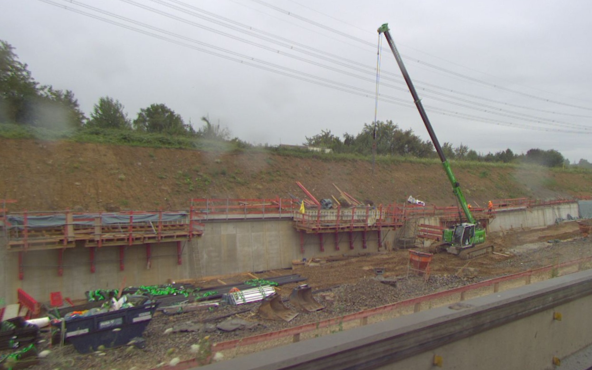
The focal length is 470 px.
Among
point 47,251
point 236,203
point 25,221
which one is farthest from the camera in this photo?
point 236,203

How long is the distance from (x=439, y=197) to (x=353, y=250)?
63.4ft

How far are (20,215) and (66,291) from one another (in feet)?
16.5

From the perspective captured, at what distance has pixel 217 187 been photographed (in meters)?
41.2

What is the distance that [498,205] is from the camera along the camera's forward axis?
205 feet

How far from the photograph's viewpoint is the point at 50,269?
28833mm

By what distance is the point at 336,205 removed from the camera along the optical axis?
148 ft

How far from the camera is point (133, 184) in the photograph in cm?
3719

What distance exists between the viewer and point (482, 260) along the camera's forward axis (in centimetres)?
3667

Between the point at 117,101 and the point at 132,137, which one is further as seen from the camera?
the point at 117,101

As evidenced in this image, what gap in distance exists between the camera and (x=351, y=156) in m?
58.2

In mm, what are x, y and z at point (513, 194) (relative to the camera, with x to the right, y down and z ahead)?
(32124, 1451, 67813)

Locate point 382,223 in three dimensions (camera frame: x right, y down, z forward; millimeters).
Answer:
(7797, 3371, 41836)

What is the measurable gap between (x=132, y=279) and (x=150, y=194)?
7.56 m

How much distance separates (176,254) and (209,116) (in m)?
26.7

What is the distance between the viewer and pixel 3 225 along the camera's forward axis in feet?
89.7

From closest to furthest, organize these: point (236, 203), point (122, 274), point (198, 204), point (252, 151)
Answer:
point (122, 274), point (198, 204), point (236, 203), point (252, 151)

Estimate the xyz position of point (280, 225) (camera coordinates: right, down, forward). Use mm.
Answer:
(-1230, 3150, 38480)

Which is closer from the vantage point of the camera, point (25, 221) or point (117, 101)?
point (25, 221)

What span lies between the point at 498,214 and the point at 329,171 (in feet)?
77.9

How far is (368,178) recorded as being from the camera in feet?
177

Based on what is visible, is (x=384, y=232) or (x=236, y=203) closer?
(x=236, y=203)

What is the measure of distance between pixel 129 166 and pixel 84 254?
11.1 metres
